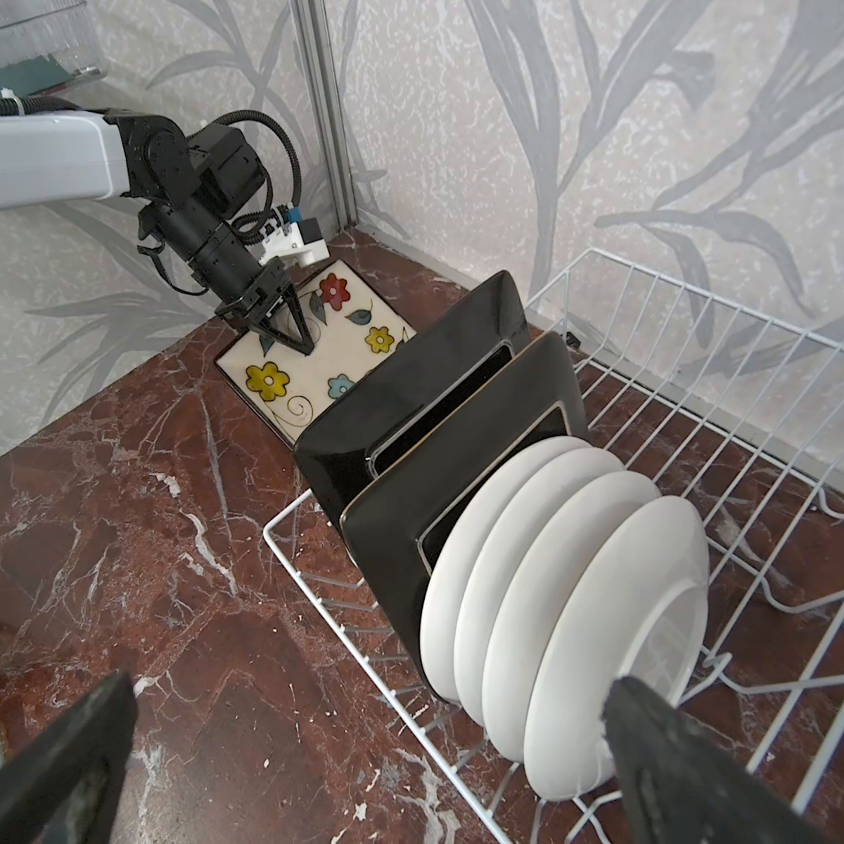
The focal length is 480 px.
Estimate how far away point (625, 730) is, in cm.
8.5
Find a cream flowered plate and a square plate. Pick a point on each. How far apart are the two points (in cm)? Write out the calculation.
Cream flowered plate: pixel (289, 385), depth ≈ 56.8 cm
Square plate: pixel (401, 517), depth ≈ 27.7 cm
Offset in the image plane ≈ 14.6 cm
Depth offset = 56.8 - 27.7 = 29.1 cm
Distance = √(offset in the image plane² + depth offset²) = √(14.6² + 29.1²) = 32.6 cm
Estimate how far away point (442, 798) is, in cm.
35.9
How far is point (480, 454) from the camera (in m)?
0.29
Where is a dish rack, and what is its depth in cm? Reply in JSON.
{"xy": [823, 452], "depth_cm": 46.8}
